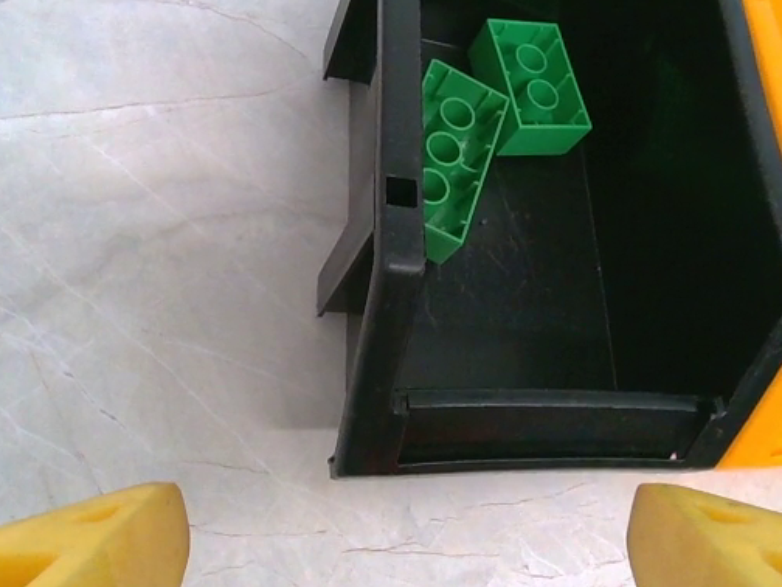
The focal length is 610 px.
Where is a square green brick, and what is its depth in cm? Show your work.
Location: (517, 56)
Endpoints: (509, 20), (548, 154)
Span in pixels = sqrt((548 - 509)^2 + (154 - 20)^2) = 140 px
Physical span ≈ 5.2 cm
Distance = focal length * physical span / span in pixels = 610 * 5.2 / 140 = 22.7 cm
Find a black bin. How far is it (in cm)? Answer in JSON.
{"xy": [627, 294], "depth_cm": 22.0}
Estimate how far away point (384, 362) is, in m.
0.135
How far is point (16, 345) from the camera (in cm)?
16.6
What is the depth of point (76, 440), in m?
0.163
